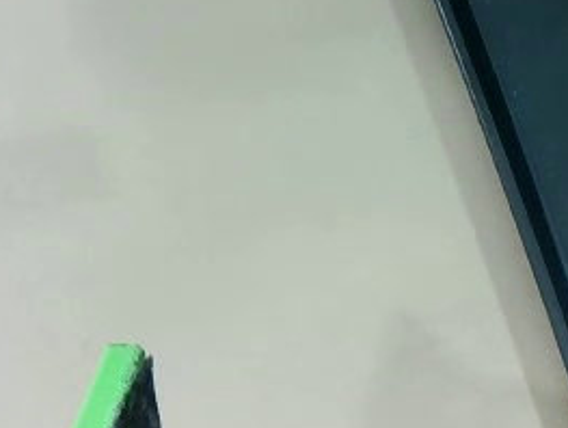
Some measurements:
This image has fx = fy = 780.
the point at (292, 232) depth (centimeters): 27.9
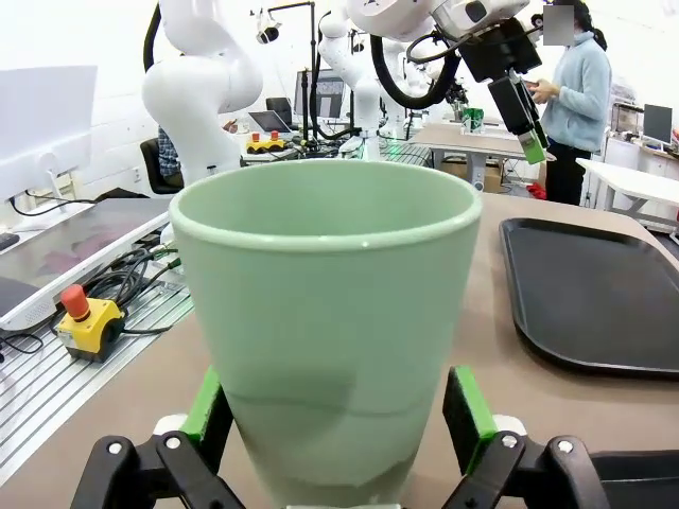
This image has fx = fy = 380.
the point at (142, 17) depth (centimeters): 230.2
